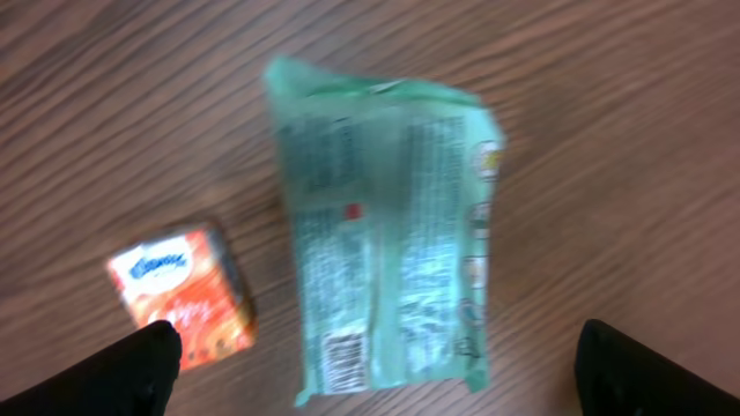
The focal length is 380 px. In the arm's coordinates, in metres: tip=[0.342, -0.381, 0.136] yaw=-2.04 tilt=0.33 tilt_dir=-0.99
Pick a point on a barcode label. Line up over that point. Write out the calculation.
Barcode label: pixel (345, 377)
Where the gripper would land: (331, 225)
Gap right in the picture ≈ -0.002 m
Gap up in the picture ≈ -0.036 m
Picture right, in the arm's axes = (cos(yaw), sin(yaw)) = (cos(-2.04), sin(-2.04)) = (-0.452, -0.892)
Picture up, in the arm's axes = (-sin(yaw), cos(yaw)) = (0.892, -0.452)
Move = gap right * picture right + gap up * picture up = -0.002 * (-0.452, -0.892) + (-0.036) * (0.892, -0.452) = (-0.031, 0.018) m
Goal = tip + move = (0.342, -0.381) + (-0.031, 0.018) = (0.311, -0.363) m
Length of the move = sqrt((-0.031)^2 + 0.018^2) = 0.036 m
Lined up to begin with (within 0.02 m)? 0.036 >= 0.02, so no
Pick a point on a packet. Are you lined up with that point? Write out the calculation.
Packet: pixel (174, 272)
Where the gripper would land: (331, 225)
Gap right in the picture ≈ -0.084 m
Gap up in the picture ≈ -0.017 m
Picture right, in the arm's axes = (cos(yaw), sin(yaw)) = (cos(-2.04), sin(-2.04)) = (-0.452, -0.892)
Picture up, in the arm's axes = (-sin(yaw), cos(yaw)) = (0.892, -0.452)
Move = gap right * picture right + gap up * picture up = -0.084 * (-0.452, -0.892) + (-0.017) * (0.892, -0.452) = (0.023, 0.083) m
Goal = tip + move = (0.342, -0.381) + (0.023, 0.083) = (0.365, -0.298) m
Length of the move = sqrt(0.023^2 + 0.083^2) = 0.086 m
Lined up (within 0.02 m)? 0.086 >= 0.02, so no
